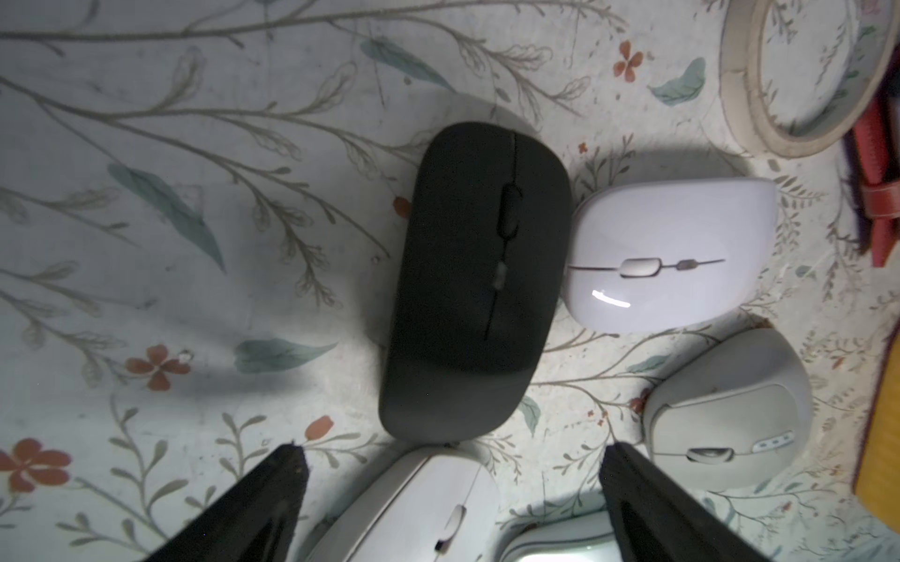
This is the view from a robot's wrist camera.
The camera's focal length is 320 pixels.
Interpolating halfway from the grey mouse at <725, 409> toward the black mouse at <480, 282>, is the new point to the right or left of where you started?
Left.
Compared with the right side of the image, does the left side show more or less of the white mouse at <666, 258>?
Less.
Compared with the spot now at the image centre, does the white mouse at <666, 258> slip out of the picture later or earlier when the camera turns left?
Earlier.
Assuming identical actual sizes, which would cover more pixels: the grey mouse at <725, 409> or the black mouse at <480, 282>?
The black mouse.
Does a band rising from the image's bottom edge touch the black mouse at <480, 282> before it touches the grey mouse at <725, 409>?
No.
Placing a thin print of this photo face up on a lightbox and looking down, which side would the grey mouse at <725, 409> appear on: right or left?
Right.
